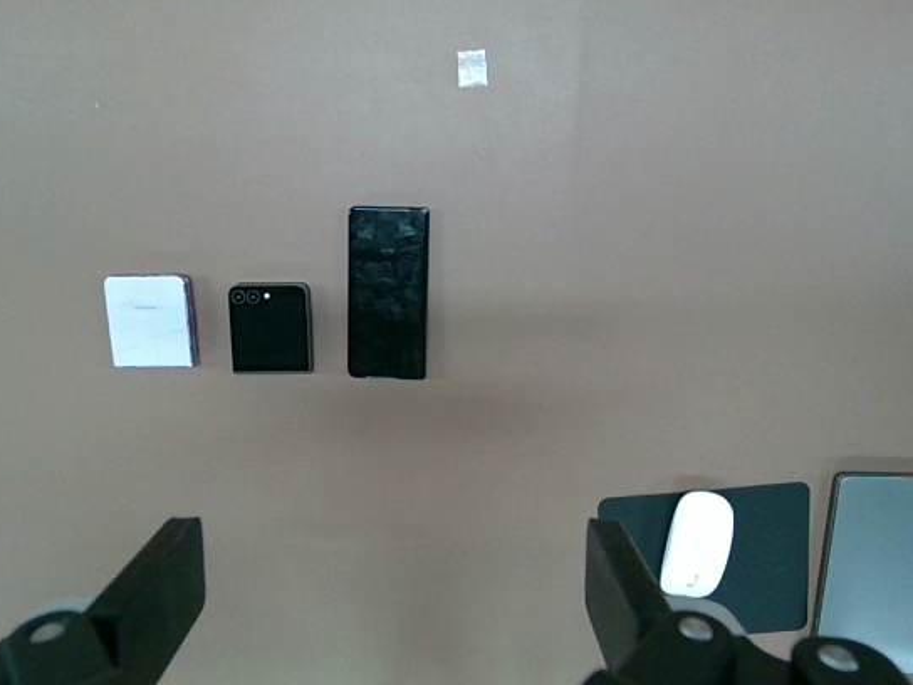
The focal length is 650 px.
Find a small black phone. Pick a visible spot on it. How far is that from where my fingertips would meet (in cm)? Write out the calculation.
Where the fingertips would meet: pixel (395, 535), depth ≈ 16.4 cm
Small black phone: pixel (388, 235), depth ≈ 58.0 cm
Ahead = object depth − fingertip depth = 58.0 − 16.4 = 41.6 cm
Right of the fingertips ≈ -3.2 cm
Down from the fingertips ≈ -11.0 cm
Total distance = √(ahead² + right² + down²) = √(41.6² + (-3.2)² + (-11.0)²) = 43.1 cm
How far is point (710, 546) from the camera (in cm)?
62.9
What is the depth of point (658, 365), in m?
0.61
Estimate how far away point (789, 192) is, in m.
0.58
